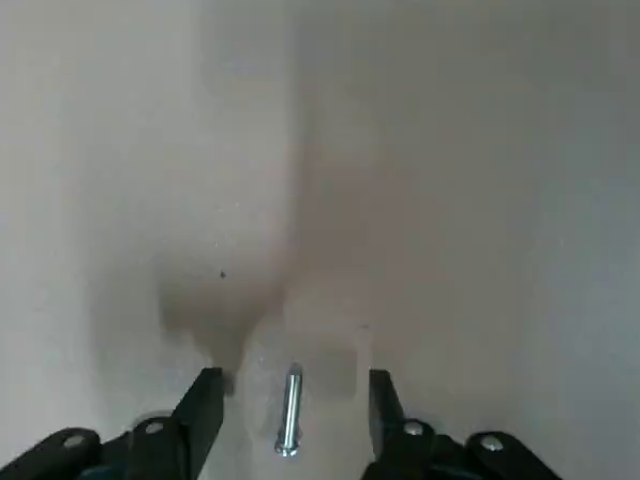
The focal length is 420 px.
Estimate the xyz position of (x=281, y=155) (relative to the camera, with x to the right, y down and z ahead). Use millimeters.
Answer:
(-14, -30, 149)

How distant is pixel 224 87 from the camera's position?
14.5 centimetres

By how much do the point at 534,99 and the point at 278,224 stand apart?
0.101 metres

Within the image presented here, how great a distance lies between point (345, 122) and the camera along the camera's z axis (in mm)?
148

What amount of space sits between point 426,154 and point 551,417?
12.1 centimetres

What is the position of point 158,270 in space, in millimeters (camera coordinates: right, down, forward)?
(-61, 12, 156)

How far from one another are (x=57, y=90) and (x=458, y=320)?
16.8 centimetres

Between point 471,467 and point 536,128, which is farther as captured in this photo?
point 536,128

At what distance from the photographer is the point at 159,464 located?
0.083 m

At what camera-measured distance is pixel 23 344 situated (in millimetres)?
160

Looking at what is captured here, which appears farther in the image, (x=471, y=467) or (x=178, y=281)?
(x=178, y=281)

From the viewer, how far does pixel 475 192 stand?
15.3 centimetres

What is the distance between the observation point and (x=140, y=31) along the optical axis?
14.2 cm

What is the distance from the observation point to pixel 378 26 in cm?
14.3

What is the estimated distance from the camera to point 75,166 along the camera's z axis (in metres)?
0.149

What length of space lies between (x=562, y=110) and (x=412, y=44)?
0.192 feet

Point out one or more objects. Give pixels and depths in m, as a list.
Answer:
- long silver screw (288, 411): 0.165 m

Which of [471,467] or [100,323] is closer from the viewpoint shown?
[471,467]
